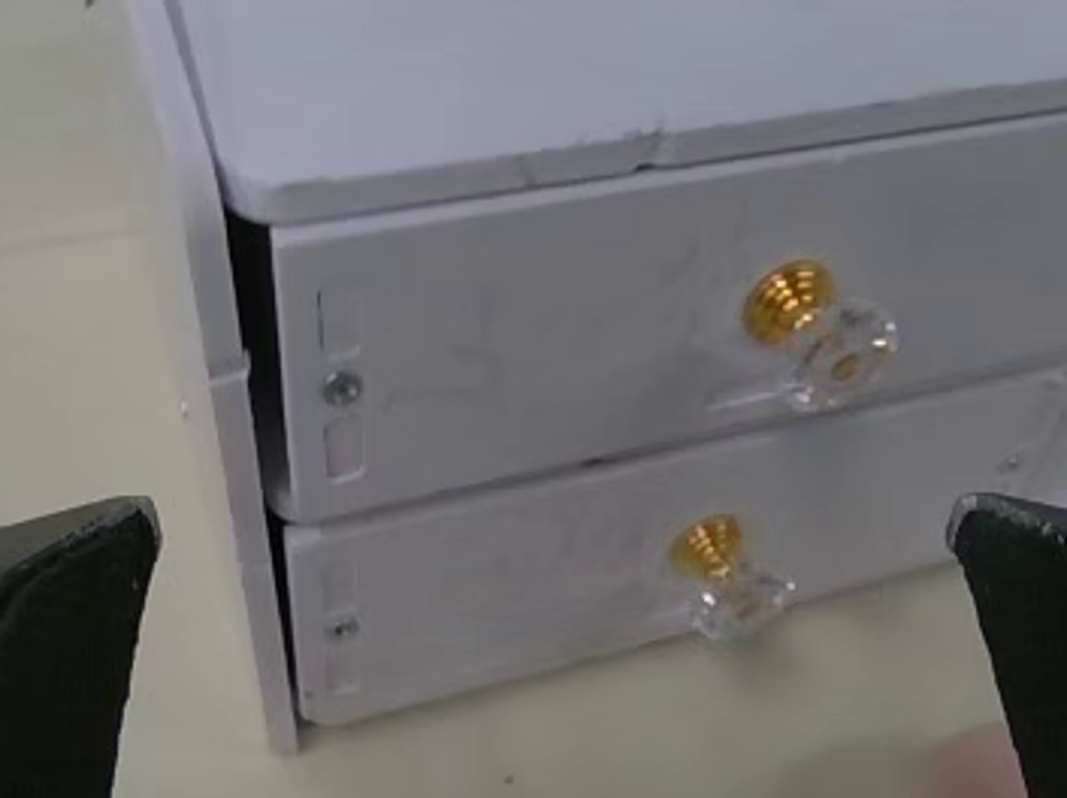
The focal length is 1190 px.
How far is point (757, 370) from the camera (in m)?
0.183
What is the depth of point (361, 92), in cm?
16.1
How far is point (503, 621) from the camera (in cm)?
20.6
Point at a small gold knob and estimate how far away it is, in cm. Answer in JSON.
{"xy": [796, 291], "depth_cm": 17.3}
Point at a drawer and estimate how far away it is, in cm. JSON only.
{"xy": [433, 600], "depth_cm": 19.6}
